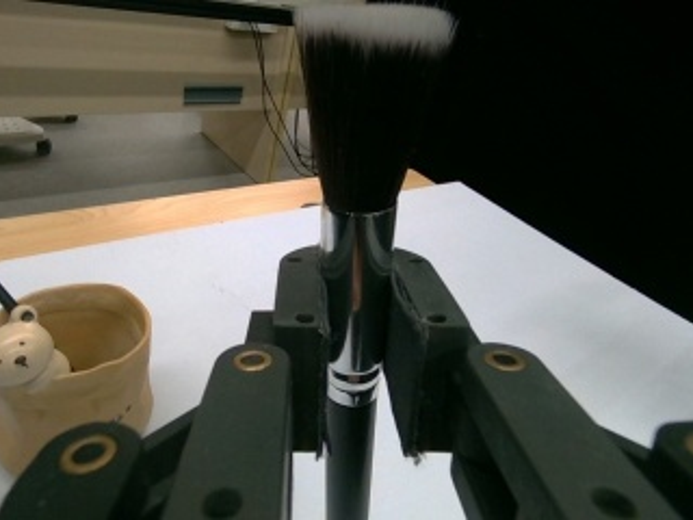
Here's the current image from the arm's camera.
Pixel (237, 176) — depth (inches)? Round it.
It's roughly 74 in from the lens.
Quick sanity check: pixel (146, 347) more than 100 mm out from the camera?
Yes.
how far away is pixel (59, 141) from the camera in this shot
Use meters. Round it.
1.76 m, roughly.
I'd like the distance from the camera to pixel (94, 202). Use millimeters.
1491 mm or so.
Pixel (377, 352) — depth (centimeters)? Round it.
I'd say 9 cm.
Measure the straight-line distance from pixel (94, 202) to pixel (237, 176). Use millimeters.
It's about 576 mm.
